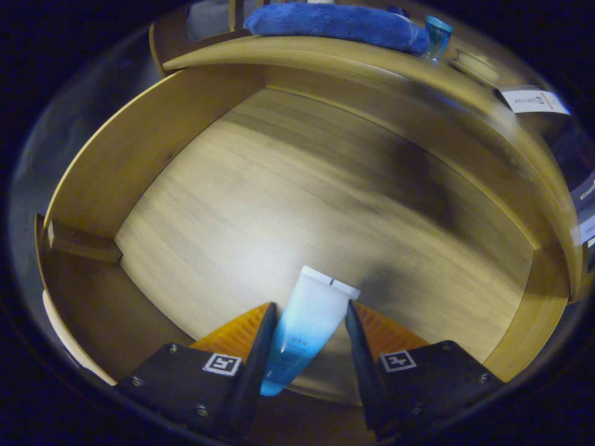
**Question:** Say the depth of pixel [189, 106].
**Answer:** 15.0 cm

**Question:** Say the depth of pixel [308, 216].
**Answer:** 15.9 cm

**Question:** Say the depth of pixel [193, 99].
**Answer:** 14.6 cm

